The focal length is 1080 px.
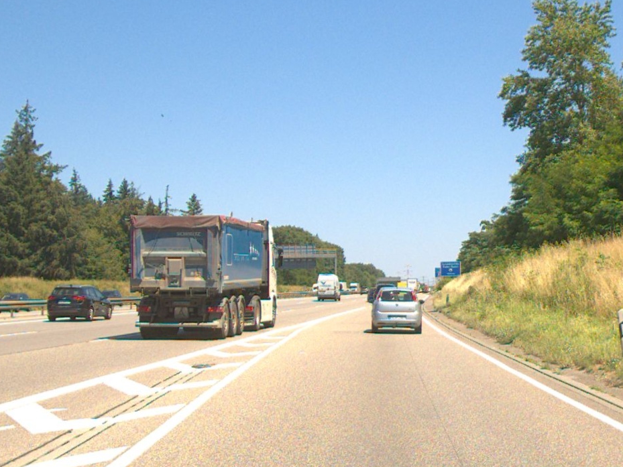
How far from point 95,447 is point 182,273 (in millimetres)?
19187

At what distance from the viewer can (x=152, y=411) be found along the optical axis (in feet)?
41.2

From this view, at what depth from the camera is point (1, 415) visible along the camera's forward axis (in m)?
12.3

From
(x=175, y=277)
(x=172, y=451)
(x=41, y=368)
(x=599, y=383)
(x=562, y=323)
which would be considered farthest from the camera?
(x=175, y=277)

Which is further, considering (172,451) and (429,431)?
(429,431)

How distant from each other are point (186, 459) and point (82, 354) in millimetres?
12908

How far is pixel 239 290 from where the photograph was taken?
115ft

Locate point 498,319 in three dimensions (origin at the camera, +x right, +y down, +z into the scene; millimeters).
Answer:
(6033, 2650, 34484)

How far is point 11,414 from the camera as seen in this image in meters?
12.3

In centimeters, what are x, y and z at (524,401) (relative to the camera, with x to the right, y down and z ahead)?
(270, 204, 1350)

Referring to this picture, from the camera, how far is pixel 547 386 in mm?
15454

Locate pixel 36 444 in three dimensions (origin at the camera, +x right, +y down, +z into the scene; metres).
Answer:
(-2.55, 1.88, 10.26)

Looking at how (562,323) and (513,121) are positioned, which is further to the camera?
(513,121)

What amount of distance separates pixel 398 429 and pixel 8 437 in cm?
380

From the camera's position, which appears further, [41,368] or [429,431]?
[41,368]

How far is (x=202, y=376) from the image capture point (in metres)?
17.0

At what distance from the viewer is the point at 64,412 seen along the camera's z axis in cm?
1248

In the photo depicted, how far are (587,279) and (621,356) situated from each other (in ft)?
39.4

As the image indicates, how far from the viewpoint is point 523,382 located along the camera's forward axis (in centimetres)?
1610

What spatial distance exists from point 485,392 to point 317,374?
3498mm

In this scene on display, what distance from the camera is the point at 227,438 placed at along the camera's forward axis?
10458mm

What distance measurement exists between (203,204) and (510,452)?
66.4 feet

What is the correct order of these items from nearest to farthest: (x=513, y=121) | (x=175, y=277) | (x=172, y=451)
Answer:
1. (x=172, y=451)
2. (x=175, y=277)
3. (x=513, y=121)
